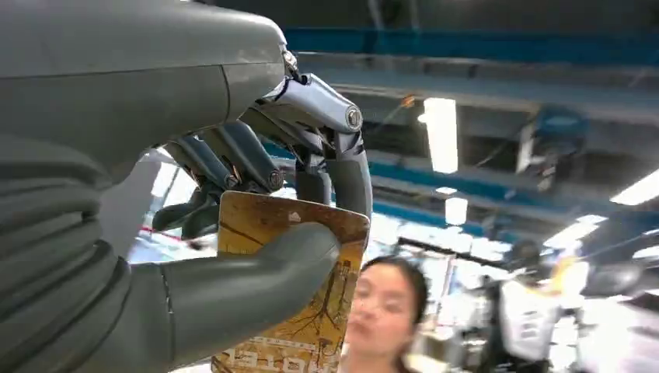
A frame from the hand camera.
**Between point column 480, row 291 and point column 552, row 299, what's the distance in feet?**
1.2

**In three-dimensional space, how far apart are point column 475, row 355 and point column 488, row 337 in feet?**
0.4

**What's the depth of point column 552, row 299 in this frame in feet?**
5.9

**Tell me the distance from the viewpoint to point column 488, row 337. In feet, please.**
6.0

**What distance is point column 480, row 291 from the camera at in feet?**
6.2

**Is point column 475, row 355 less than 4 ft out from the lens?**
nope

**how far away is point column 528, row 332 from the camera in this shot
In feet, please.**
5.7

